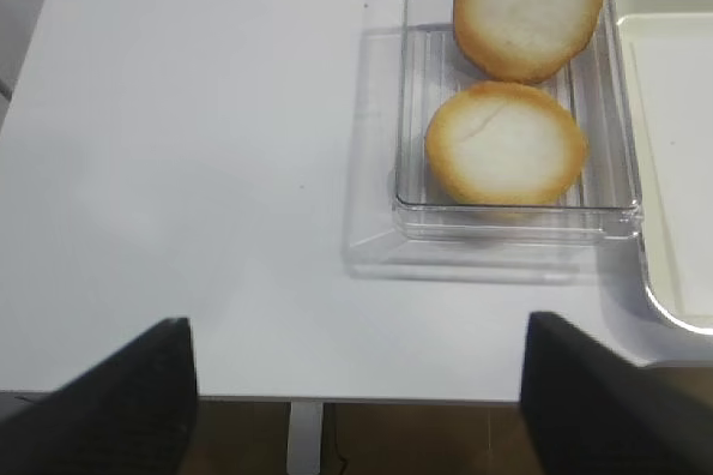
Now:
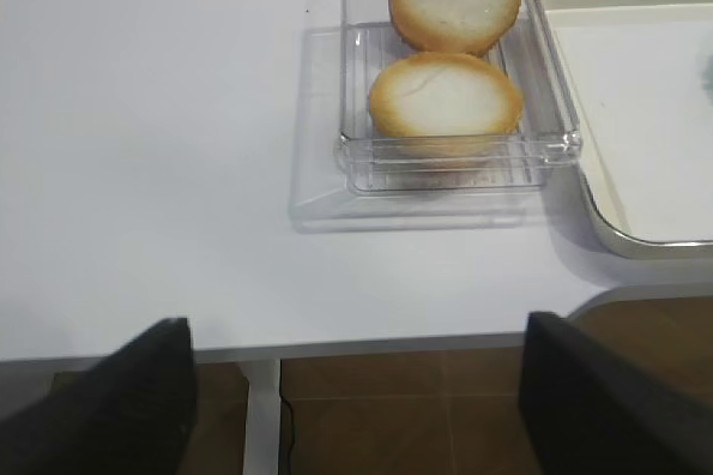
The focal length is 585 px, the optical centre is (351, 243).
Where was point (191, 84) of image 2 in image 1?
[245, 96]
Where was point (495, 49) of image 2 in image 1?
[563, 67]
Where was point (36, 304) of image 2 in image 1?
[110, 338]
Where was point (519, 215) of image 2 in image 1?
[571, 271]
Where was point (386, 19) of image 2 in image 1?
[449, 23]
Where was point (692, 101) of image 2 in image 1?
out of view
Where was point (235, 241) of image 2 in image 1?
[289, 283]
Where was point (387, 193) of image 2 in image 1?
[439, 239]
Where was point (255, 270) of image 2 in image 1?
[308, 316]
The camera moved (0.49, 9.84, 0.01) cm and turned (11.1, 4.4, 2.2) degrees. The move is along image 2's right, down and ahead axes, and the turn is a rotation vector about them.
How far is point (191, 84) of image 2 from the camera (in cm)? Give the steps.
Same point in image 1: (245, 96)
Lens distortion: small
Corrected for the turn = (245, 96) rotated by (-11.1, -4.4, -2.2) degrees = (198, 216)
Parallax in y = 216 - 84 = 132 px
Pixels from centre = 216 - 243 = -27 px
Depth = (focal length * move down - pixels from centre * move ahead) / parallax = (585 * 9.84 - (-27) * 0.01) / 132 = (5756.4 - (-0.27)) / 132 = 5756.67 / 132 = 43.6 cm
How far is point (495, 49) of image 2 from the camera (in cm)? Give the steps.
Same point in image 1: (563, 67)
Lens distortion: small
Corrected for the turn = (563, 67) rotated by (-11.1, -4.4, -2.2) degrees = (502, 181)
Parallax in y = 181 - 49 = 132 px
Pixels from centre = 181 - 243 = -62 px
Depth = (focal length * move down - pixels from centre * move ahead) / parallax = (585 * 9.84 - (-62) * 0.01) / 132 = (5756.4 - (-0.62)) / 132 = 5757.02 / 132 = 43.6 cm
